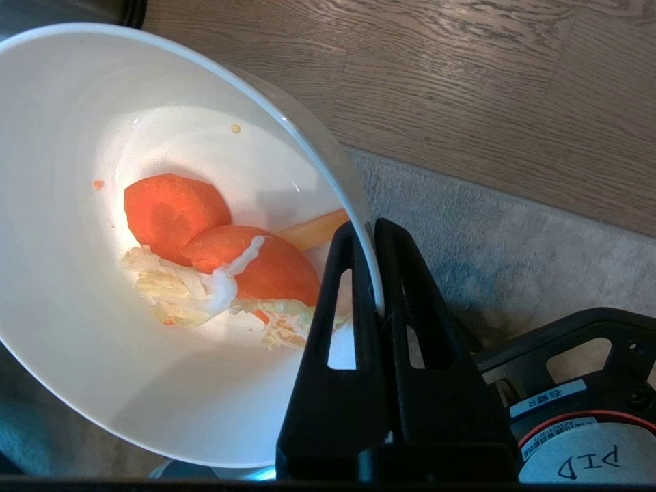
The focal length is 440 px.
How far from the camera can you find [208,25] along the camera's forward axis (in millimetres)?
697

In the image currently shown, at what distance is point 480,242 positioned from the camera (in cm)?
70.6

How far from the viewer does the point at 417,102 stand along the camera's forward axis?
0.67 m

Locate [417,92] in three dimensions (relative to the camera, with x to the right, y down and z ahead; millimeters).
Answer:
(136, -232, 664)

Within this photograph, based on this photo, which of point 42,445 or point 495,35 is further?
point 42,445

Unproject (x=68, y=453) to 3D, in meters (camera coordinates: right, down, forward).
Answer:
(-0.601, 0.481, 1.023)

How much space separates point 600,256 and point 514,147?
0.22 metres

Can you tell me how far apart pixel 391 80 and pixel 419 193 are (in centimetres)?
17.7

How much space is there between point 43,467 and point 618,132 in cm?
136.4

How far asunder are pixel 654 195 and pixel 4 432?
1415 mm

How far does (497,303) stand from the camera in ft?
2.39

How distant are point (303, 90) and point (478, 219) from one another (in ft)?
1.13

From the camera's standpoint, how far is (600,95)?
616mm

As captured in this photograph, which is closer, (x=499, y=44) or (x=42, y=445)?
(x=499, y=44)

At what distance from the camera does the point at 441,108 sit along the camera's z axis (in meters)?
0.66

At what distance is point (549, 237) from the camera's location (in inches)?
26.89

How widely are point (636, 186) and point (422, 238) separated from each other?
0.32 metres

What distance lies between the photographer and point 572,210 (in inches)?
26.21

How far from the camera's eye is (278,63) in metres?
0.69

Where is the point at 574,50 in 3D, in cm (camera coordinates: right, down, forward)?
(34.7, -27.4, 60.8)
